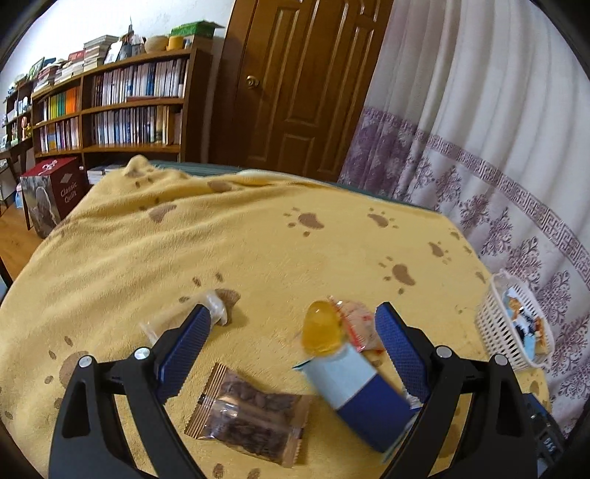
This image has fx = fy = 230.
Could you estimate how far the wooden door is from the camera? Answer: 39.4 inches or so.
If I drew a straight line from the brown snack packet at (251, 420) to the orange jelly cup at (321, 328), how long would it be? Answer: Around 3.6 inches.
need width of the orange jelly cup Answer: I'd say 1.5 inches.
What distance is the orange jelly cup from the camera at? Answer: 6.8 inches.
